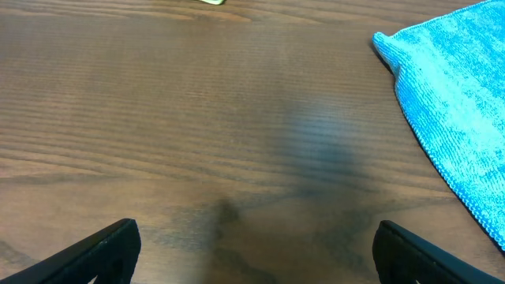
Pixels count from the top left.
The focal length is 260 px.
Q: In 3D, how far are the fingertips from the cloth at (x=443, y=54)? Use centimeters. Roughly is fine. Leave out the unit.
A: 25
